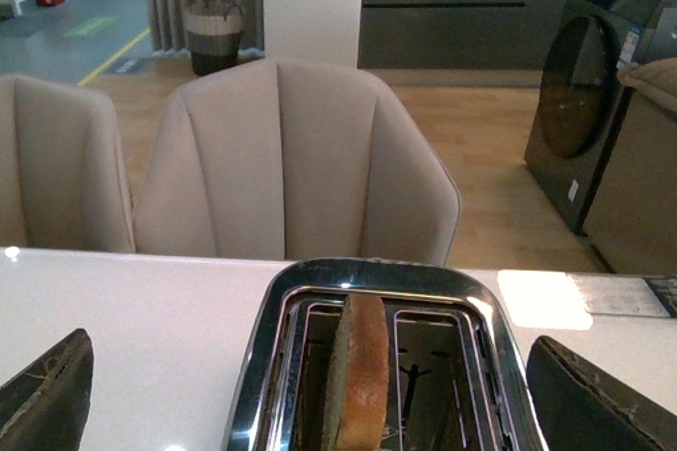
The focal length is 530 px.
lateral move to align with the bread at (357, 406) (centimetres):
right: 3.0
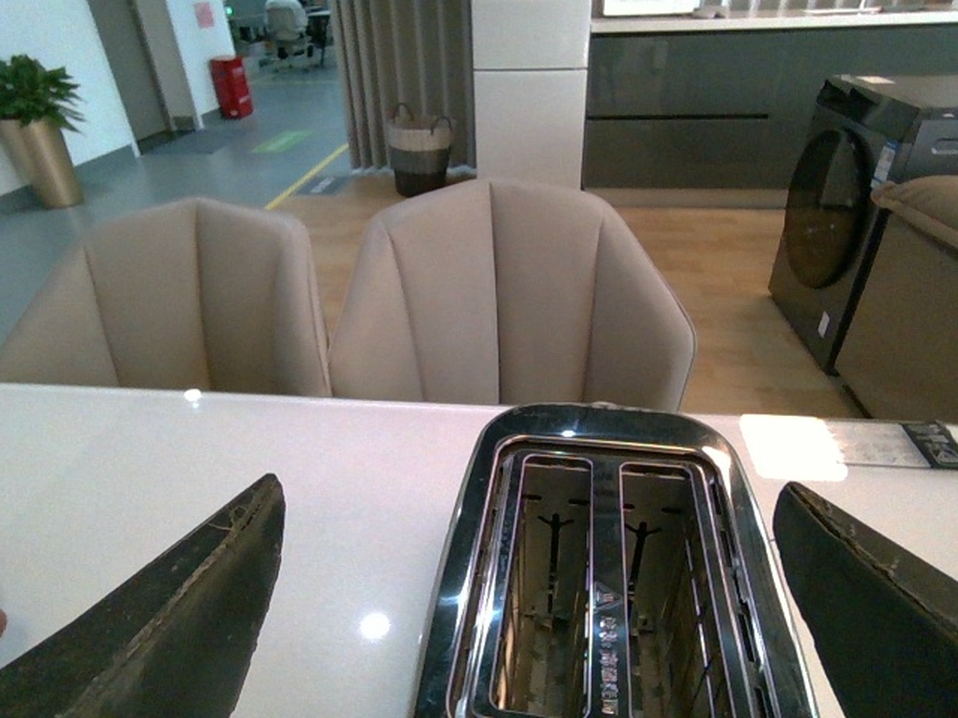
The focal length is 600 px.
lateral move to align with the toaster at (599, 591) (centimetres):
right: 4.4
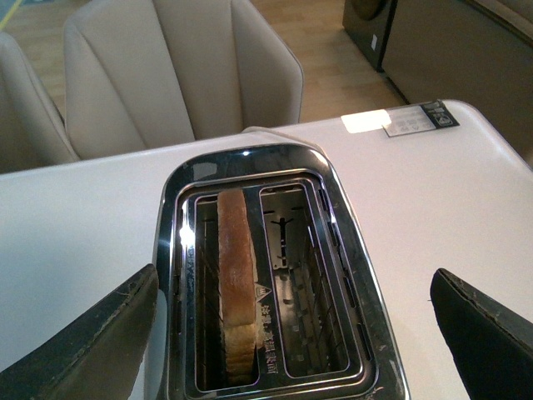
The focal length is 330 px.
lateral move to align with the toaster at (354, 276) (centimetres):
right: 5.0
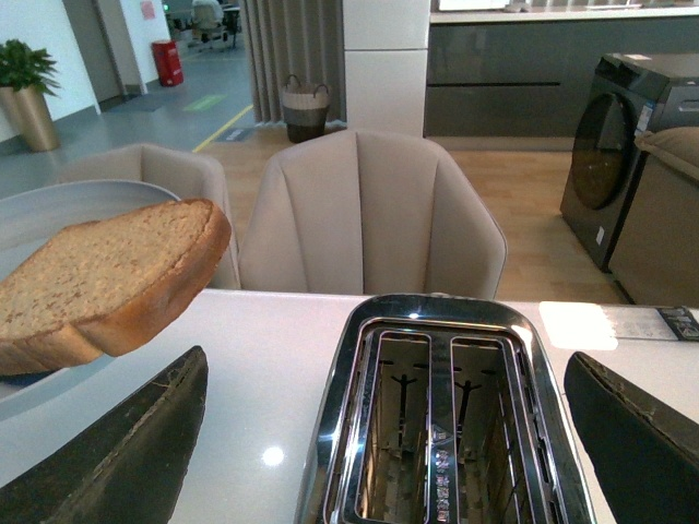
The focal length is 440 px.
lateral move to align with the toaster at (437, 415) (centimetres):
right: 4.6
